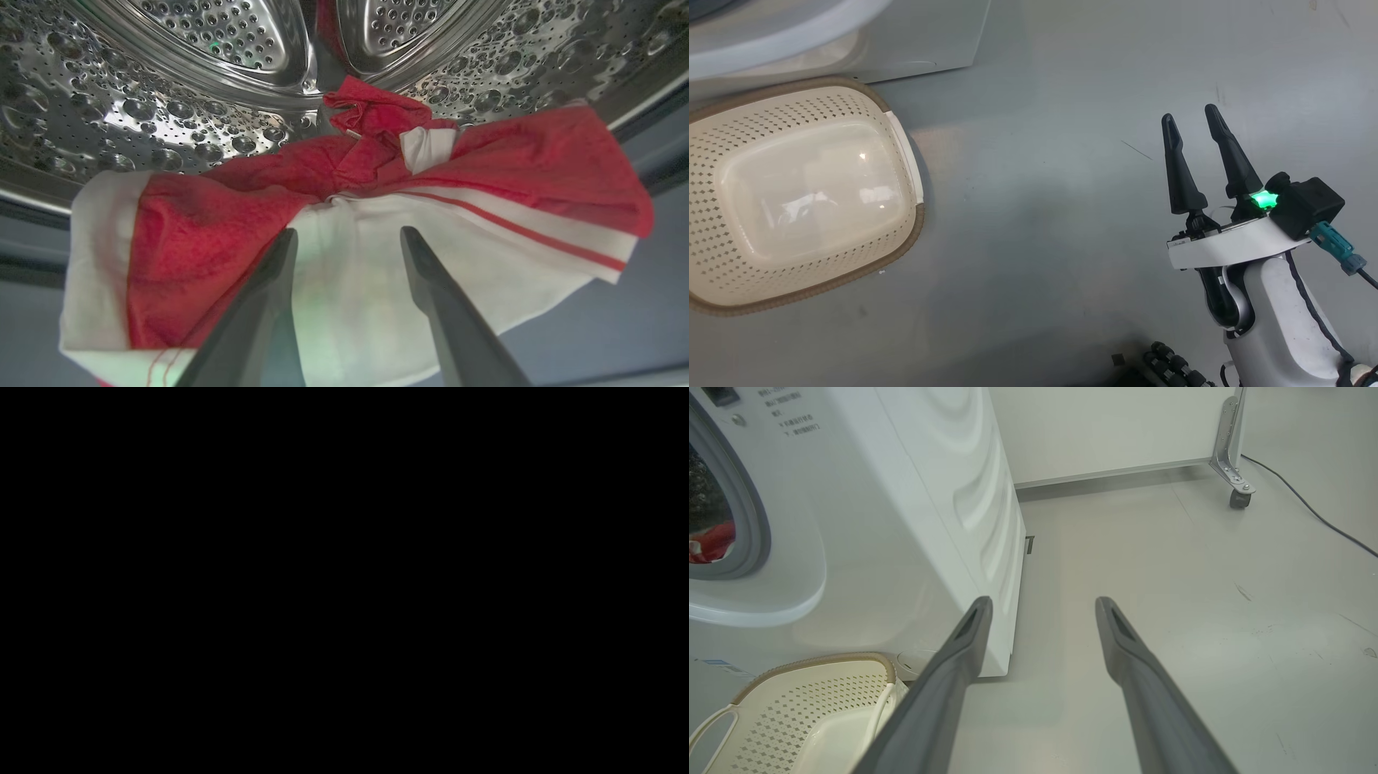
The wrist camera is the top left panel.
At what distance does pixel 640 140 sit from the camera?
0.650 feet
